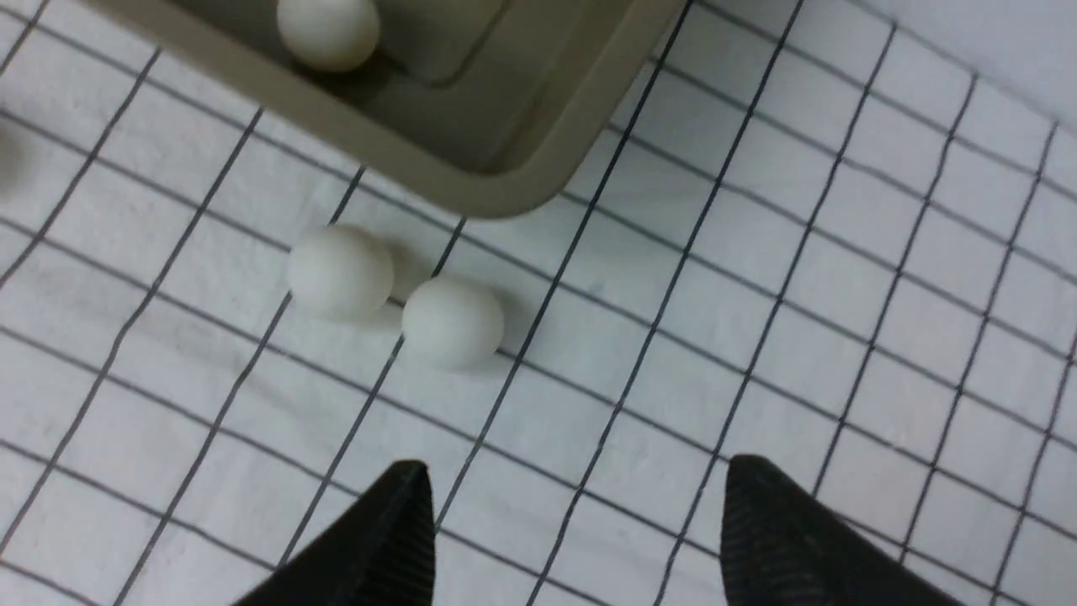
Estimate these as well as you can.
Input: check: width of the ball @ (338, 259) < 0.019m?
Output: no
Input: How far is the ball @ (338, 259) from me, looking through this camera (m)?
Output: ~0.287m
